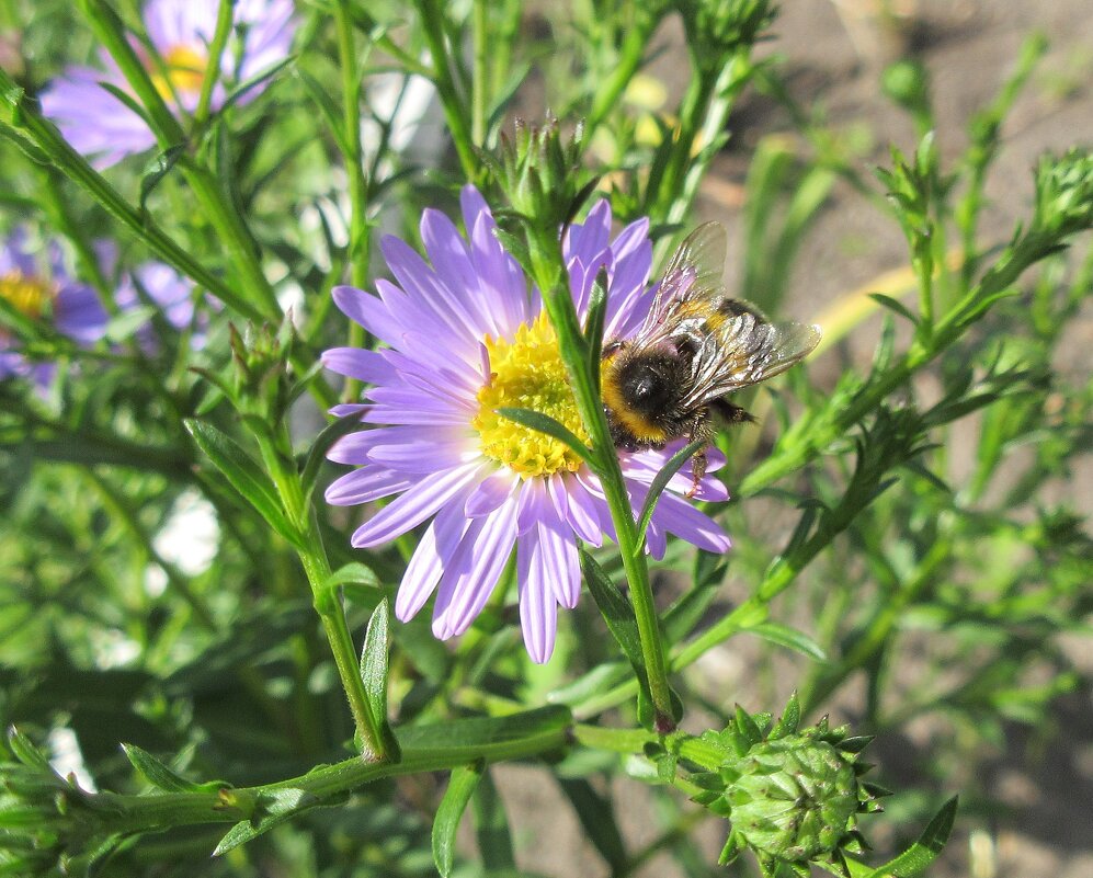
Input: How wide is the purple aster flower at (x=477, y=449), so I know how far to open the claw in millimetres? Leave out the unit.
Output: 36
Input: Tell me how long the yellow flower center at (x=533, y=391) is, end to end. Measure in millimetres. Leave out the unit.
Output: 12
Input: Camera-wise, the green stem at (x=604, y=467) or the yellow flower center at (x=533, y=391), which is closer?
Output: green stem
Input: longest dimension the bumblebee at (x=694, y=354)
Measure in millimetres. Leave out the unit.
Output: 19
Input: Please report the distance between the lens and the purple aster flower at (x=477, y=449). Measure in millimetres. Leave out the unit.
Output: 119
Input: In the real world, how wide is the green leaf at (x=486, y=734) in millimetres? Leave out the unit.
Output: 3
